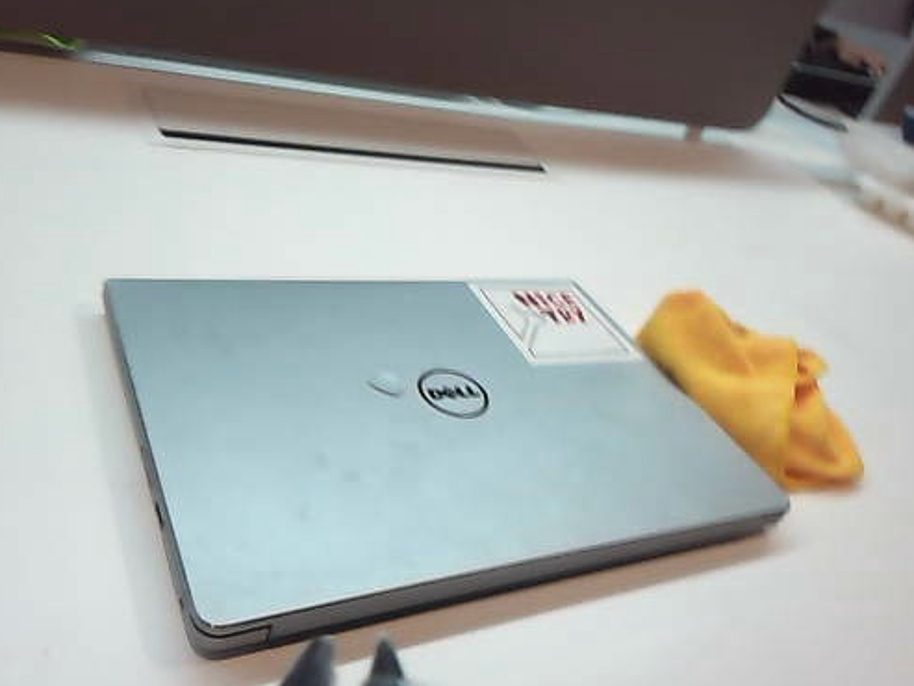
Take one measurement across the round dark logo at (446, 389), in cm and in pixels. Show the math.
True size ≈ 4.0 cm
Opposite edges: (420, 376), (486, 409)
Apparent size = √((486 - 420)² + (409 - 376)²) = 74 px
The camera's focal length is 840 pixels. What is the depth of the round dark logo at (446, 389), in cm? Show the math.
Depth = focal length × true size / apparent size = 840 × 4.0 / 74 = 45.4 cm
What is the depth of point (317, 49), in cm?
80.0
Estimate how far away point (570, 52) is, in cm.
91.5
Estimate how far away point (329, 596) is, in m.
0.325
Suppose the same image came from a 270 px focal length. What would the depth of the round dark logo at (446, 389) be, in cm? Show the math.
Depth = focal length × true size / apparent size = 270 × 4.0 / 74 = 14.6 cm
